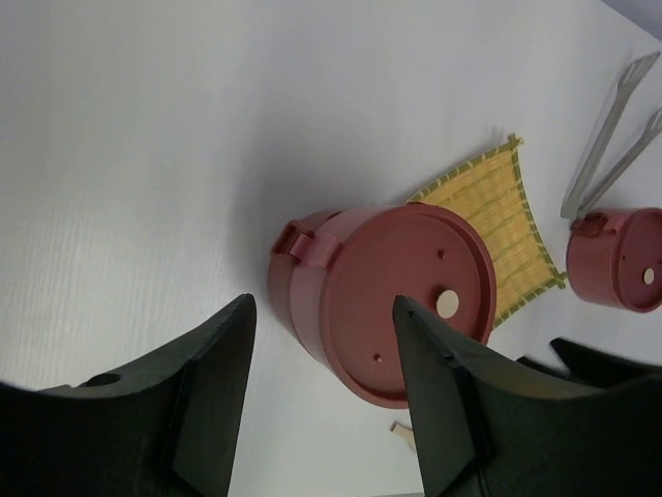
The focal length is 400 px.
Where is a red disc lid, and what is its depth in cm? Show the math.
Location: (417, 251)
Endpoints: (329, 360), (479, 237)
Apparent size = sqrt((479 - 329)^2 + (360 - 237)^2) = 194 px
Actual size ≈ 14.2 cm
Distance from the camera = focal length * actual size / apparent size = 400 * 14.2 / 194 = 29.3 cm
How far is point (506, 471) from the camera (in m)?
0.063
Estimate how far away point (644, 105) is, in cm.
61.6
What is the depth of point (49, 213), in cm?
32.8
